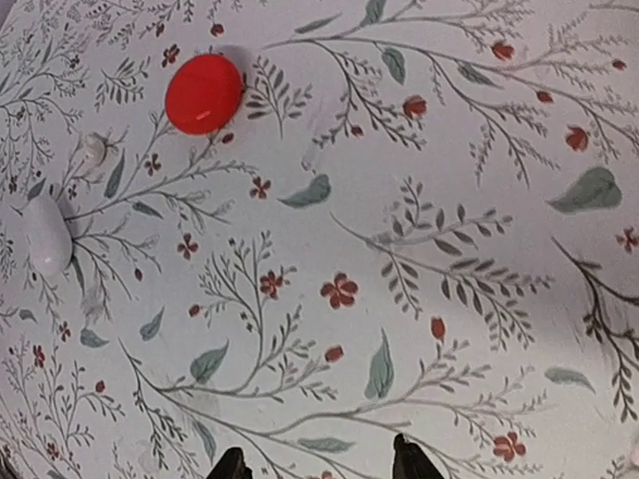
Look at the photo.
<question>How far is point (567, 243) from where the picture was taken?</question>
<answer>16.1 centimeters</answer>
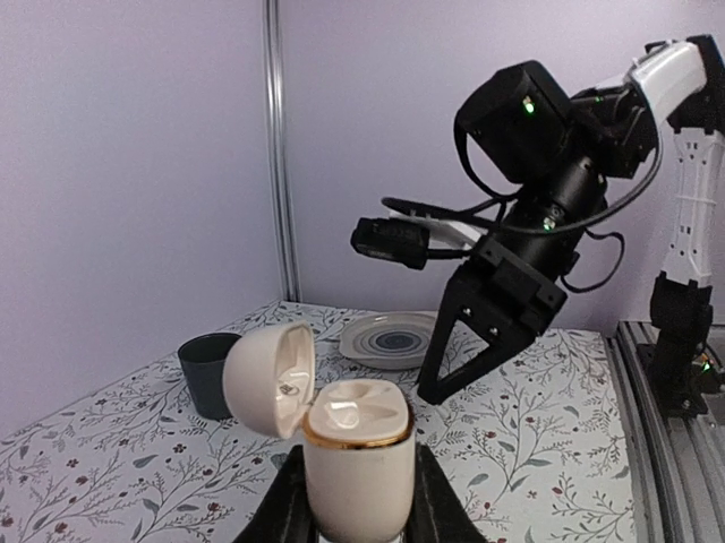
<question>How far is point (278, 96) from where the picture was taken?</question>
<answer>82.1 centimeters</answer>
